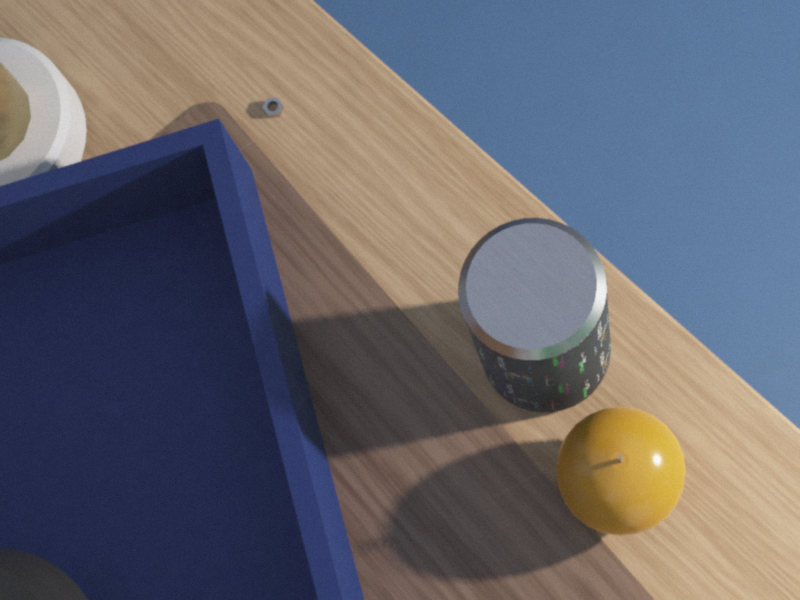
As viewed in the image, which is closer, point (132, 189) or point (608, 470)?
point (608, 470)

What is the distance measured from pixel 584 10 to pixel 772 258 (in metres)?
0.299

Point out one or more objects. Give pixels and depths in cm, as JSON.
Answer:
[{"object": "nut", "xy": [269, 104], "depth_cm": 91.8}]

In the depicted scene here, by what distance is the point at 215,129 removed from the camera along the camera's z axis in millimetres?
836

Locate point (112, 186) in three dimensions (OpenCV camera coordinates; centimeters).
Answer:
(-14.5, -5.7, 85.3)

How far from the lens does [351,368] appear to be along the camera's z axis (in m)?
0.872

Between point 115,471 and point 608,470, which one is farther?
point 115,471

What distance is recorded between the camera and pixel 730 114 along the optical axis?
5.088ft

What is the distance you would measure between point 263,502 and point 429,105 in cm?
23.0

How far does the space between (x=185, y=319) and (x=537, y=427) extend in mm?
194

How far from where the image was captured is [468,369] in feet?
2.840

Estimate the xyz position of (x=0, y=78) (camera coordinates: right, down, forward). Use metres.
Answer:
(-0.203, -0.113, 0.858)

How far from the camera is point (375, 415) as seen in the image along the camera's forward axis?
33.98 inches

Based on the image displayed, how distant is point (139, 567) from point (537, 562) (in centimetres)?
20.1

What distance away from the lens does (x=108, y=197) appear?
86.5cm

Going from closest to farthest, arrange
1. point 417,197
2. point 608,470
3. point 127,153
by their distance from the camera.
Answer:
point 608,470 < point 127,153 < point 417,197

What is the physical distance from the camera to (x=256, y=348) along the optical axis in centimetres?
80.3

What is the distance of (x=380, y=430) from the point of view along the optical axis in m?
0.861
